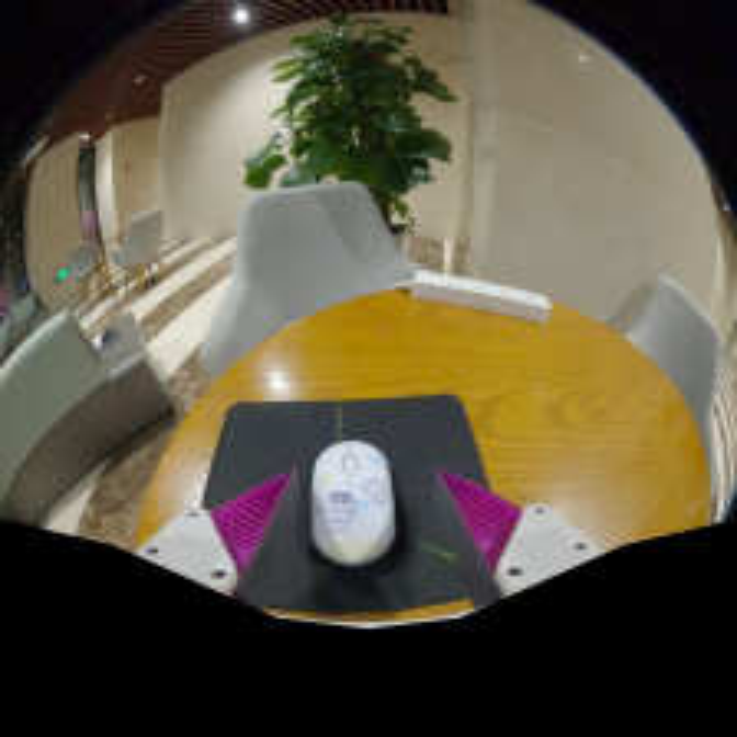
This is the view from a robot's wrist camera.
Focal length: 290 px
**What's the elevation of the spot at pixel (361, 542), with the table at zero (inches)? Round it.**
1 inch.

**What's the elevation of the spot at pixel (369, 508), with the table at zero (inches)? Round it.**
1 inch.

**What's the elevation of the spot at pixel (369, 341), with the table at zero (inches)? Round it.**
0 inches.

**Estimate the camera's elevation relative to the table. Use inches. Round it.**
9 inches.

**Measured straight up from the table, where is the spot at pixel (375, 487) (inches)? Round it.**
1 inch.

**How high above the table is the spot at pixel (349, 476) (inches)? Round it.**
1 inch.

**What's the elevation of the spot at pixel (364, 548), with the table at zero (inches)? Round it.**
1 inch.

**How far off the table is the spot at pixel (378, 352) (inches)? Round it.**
0 inches.

